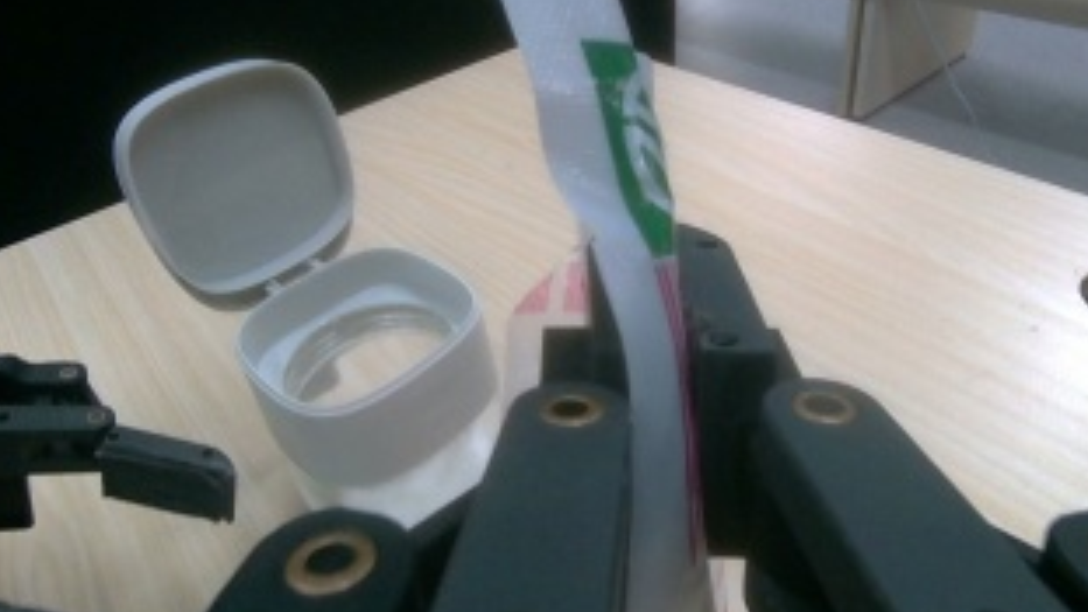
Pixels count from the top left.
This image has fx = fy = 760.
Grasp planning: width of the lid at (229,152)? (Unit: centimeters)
about 7.3 cm

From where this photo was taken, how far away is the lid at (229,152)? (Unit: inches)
about 10.1 in

